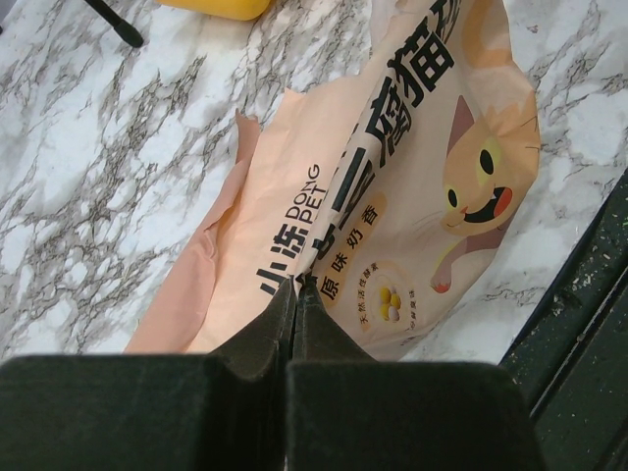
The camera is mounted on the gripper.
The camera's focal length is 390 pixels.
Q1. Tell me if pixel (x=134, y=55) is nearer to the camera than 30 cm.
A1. no

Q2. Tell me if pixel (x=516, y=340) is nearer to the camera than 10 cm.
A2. no

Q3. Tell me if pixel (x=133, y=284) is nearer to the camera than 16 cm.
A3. no

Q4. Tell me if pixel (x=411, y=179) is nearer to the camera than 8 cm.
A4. no

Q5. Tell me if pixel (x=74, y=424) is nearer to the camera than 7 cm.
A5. yes

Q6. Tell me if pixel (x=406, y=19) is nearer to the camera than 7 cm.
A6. no

